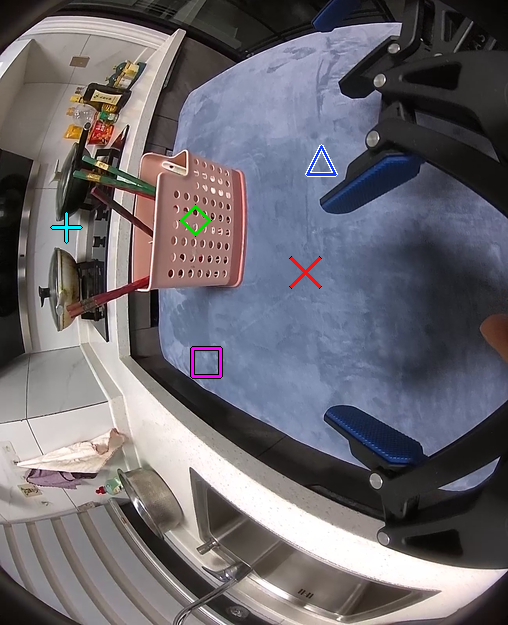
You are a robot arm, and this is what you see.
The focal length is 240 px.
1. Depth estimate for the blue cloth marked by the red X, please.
It's about 28.2 cm away.
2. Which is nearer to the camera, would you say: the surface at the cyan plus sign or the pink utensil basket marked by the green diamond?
That would be the pink utensil basket marked by the green diamond.
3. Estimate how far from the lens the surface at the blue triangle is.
It's about 24.6 cm away.
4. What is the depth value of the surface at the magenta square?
It's about 42.3 cm away.
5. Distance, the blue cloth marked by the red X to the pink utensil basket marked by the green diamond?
Just about 14.7 cm.
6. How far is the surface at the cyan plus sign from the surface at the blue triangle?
Looks like 115.6 cm.
